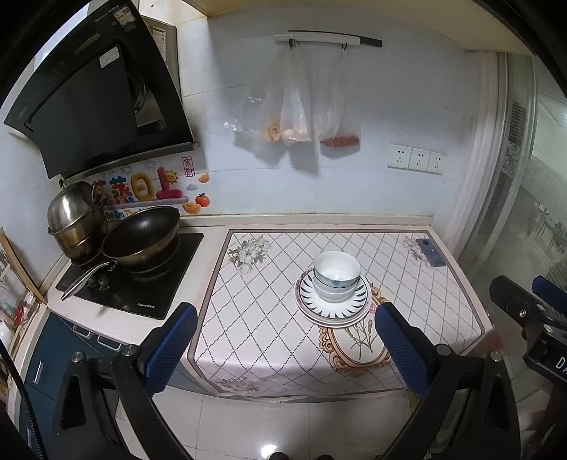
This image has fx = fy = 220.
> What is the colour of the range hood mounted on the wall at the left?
Black
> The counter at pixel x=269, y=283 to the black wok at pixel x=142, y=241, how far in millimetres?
520
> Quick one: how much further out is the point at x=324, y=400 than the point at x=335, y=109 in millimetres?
333
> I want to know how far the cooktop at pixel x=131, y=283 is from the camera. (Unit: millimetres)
591
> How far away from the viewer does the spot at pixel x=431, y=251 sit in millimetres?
683
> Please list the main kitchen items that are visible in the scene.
Range hood, cooktop, wok, metal pot, bowls, plates, plastic bags, wall sockets
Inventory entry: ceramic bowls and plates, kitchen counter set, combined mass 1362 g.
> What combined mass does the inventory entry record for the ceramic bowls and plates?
The inventory entry records a combined mass of 1362 g.
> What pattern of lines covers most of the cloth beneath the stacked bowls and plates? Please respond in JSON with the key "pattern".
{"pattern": "diamond lattice"}
